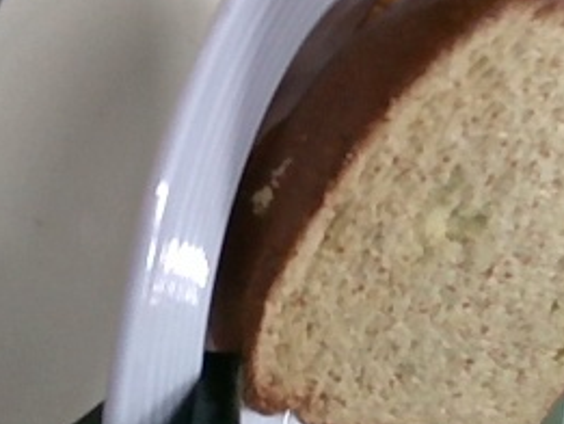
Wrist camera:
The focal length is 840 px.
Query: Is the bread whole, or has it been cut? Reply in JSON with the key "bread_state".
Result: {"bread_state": "cut"}
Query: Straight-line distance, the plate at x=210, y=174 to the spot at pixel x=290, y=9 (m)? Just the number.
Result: 0.033
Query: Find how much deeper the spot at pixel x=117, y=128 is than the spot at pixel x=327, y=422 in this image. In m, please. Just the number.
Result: 0.089
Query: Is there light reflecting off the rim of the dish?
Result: Yes, there are bright reflections on the rim.
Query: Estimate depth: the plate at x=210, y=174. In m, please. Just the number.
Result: 0.134
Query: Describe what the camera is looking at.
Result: The view is a close-up of a piece of food with a brown outside and a pale, speckled inside, resting in a white dish with a shiny rim. A plain, light-coloured surface lies to the left of the dish. Something dark shows at the bottom edge of the view, and a bit of green is visible in the lower right corner.
